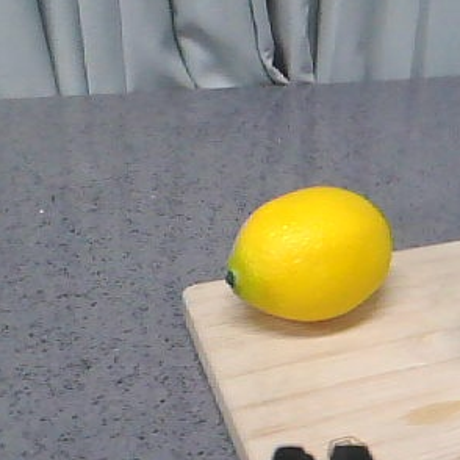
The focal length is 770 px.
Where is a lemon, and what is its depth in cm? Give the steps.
Position in the image: (310, 257)
Edges: (240, 229), (386, 277)
Size in pixels = √((386 - 240)² + (277 - 229)²) = 154 px
True size ≈ 7.5 cm
Depth = focal length × true size / size in pixels = 770 × 7.5 / 154 = 37.5 cm
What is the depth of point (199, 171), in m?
0.569
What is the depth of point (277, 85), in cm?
72.2
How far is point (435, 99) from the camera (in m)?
0.716
